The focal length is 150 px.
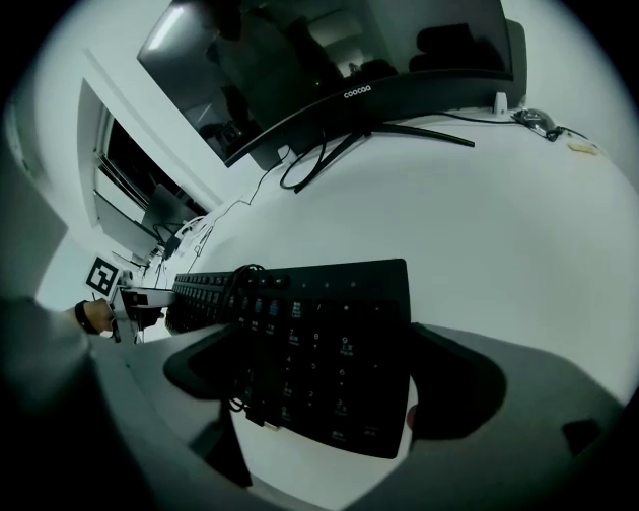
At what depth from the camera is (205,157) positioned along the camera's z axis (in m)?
0.449

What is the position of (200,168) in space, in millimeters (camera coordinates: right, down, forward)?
(-493, -357, 487)

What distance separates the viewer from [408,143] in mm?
207

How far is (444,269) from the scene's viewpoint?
10.9 cm

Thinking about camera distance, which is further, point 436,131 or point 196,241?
point 196,241

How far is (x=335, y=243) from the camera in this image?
176mm

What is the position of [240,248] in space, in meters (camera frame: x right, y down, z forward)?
(-0.149, -0.012, 0.273)

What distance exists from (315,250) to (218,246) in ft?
0.942

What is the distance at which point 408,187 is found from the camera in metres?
0.166

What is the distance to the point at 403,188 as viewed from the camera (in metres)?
0.169

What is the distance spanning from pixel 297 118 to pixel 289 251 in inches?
9.30

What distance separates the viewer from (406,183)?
0.558 ft

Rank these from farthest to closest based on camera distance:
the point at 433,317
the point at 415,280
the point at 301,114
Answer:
the point at 301,114, the point at 415,280, the point at 433,317

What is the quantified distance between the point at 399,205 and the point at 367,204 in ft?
0.127

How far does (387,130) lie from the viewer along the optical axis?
0.789 feet

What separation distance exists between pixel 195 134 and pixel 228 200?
0.284 m

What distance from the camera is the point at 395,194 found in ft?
0.557

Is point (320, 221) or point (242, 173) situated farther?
point (242, 173)

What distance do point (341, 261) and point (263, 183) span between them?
37.7 cm

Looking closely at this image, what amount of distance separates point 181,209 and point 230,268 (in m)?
0.615

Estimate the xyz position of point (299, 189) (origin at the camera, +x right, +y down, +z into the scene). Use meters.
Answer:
(-0.037, -0.126, 0.275)

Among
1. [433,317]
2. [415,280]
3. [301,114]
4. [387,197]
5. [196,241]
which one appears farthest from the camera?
[196,241]

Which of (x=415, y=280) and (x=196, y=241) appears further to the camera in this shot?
(x=196, y=241)
